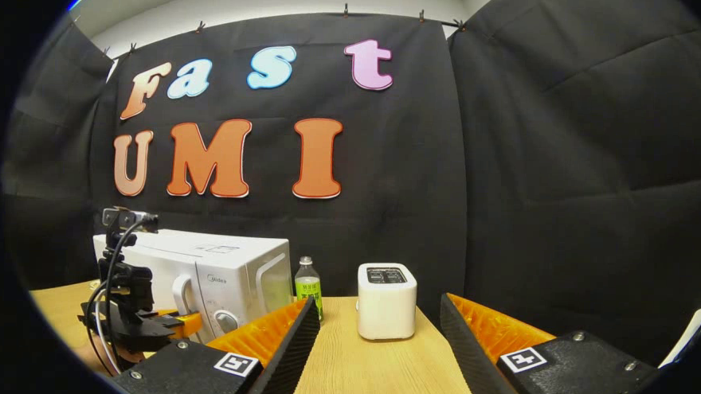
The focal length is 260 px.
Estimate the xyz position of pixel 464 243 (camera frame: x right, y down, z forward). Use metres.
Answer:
(0.423, 0.202, 0.872)

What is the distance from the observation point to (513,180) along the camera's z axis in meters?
0.698

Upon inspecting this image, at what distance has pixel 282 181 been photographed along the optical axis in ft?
2.816

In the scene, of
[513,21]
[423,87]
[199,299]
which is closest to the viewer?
[199,299]

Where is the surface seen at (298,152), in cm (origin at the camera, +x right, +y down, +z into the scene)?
(-18.4, -17.4, 86.7)

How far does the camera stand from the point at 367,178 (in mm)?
882

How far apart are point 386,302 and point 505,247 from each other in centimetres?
50.0

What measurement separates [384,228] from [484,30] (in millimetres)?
1022

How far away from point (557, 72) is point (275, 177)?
97.7 cm

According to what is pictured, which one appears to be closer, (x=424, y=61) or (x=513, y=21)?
(x=513, y=21)

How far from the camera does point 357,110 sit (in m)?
0.890

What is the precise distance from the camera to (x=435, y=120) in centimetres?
90.1

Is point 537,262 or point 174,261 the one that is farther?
point 537,262

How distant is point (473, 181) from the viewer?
0.904 meters

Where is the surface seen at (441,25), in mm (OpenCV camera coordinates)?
(431, -973, 932)

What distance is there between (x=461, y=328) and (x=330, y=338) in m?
0.514

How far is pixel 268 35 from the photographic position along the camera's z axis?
2.860 feet

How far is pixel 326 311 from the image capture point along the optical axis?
0.674 m

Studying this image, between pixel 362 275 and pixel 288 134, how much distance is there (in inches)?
23.55

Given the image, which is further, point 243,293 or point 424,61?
point 424,61

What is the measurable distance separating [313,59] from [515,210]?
98.0cm

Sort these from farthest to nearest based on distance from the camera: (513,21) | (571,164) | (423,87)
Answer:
1. (423,87)
2. (513,21)
3. (571,164)

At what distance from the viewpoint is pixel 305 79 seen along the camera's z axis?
2.849ft
